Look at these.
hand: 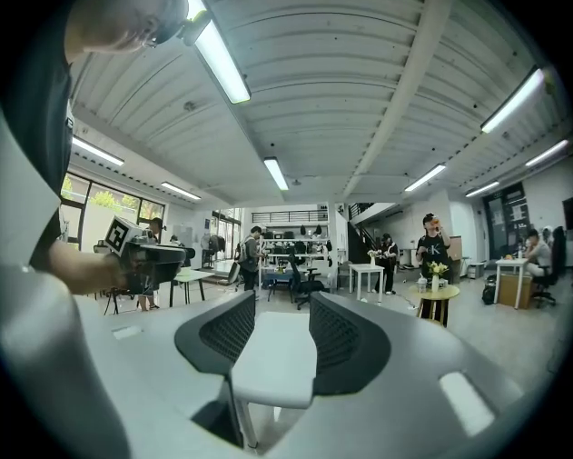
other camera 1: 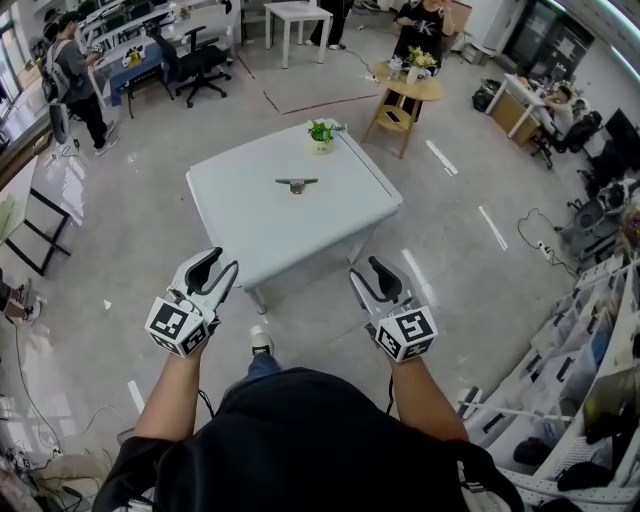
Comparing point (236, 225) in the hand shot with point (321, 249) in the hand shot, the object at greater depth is point (236, 225) in the hand shot.
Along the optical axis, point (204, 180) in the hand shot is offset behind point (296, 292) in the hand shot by 1.4ft.
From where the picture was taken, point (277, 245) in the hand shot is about 12.9ft away.
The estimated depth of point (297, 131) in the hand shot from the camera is 5.7ft.
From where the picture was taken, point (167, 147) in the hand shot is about 5.5ft away.
